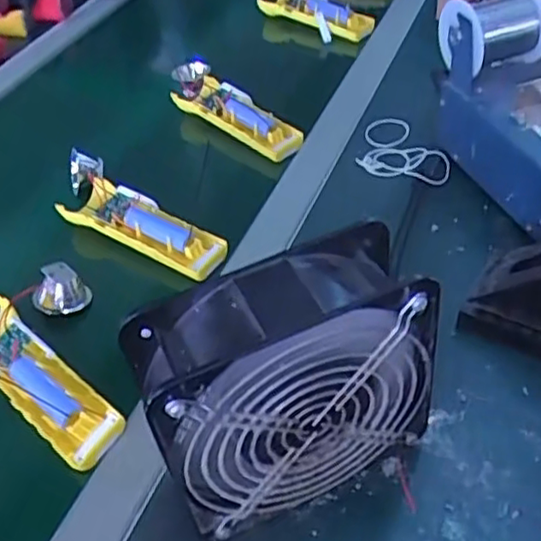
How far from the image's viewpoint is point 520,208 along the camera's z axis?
1.719 ft

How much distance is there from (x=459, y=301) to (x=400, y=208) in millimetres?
130

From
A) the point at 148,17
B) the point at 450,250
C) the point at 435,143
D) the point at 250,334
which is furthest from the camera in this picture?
the point at 148,17

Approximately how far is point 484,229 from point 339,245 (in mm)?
236

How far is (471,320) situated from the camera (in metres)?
0.47

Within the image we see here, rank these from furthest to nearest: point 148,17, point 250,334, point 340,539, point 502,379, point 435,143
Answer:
1. point 148,17
2. point 435,143
3. point 502,379
4. point 340,539
5. point 250,334

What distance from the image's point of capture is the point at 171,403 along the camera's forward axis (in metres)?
0.28

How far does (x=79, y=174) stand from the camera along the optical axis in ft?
2.06

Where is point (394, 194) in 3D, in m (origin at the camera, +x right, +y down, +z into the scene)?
(0.110, -0.068, 0.590)

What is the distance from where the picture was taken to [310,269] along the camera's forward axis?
0.33 m

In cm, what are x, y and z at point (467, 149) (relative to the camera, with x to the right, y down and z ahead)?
(17.0, -10.5, 56.9)

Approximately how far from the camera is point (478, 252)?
51.5 cm

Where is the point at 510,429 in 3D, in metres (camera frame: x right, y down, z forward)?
(0.150, 0.099, 0.412)

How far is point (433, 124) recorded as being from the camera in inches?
23.54

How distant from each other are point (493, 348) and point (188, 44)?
0.83m

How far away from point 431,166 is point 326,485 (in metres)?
0.32

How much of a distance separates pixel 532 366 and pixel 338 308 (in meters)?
0.21

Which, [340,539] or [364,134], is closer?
[340,539]

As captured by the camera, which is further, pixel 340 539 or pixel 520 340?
pixel 520 340

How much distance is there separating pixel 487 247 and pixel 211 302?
0.28 m

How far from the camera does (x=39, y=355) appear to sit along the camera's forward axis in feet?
1.51

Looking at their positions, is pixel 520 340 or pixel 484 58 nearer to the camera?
pixel 520 340

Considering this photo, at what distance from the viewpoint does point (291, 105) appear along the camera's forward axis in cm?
103.4
